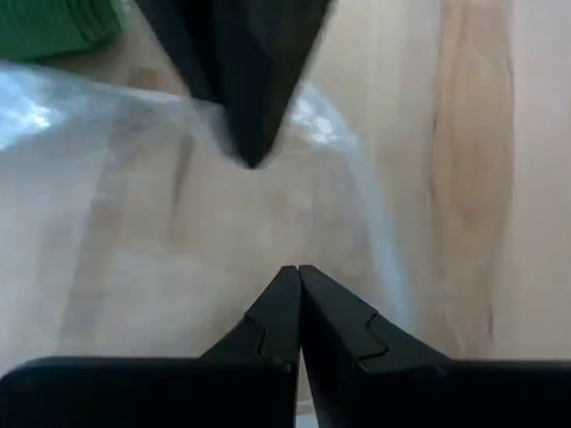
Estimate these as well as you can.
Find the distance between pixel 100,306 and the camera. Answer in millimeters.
It's 111 millimeters away.

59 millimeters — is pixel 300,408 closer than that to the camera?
no

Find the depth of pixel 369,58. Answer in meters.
0.141 meters from the camera.

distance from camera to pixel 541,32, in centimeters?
Roughly 15.1 centimeters from the viewpoint.

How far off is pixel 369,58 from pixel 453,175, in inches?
Close to 2.0 inches.

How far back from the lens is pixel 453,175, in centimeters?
Close to 13.3 centimeters.

